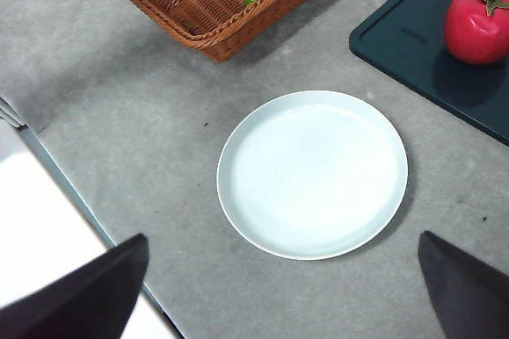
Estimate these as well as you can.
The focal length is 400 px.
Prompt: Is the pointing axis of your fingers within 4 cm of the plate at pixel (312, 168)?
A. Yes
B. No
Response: B.

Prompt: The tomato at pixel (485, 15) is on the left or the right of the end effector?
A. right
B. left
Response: A.

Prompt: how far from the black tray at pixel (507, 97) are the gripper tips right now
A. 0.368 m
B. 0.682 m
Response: A.

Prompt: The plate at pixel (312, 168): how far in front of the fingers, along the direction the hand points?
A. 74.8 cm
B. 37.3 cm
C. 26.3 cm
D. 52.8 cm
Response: C.

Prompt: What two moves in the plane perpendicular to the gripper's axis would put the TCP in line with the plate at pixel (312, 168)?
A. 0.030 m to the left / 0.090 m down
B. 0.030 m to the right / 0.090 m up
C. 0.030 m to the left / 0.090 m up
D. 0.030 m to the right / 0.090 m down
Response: D.

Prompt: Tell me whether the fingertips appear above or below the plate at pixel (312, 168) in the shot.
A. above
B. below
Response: B.

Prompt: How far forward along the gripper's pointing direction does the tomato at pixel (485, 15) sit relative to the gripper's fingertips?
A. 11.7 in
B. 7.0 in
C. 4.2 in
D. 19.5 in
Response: A.

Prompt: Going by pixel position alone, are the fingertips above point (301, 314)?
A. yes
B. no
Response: A.

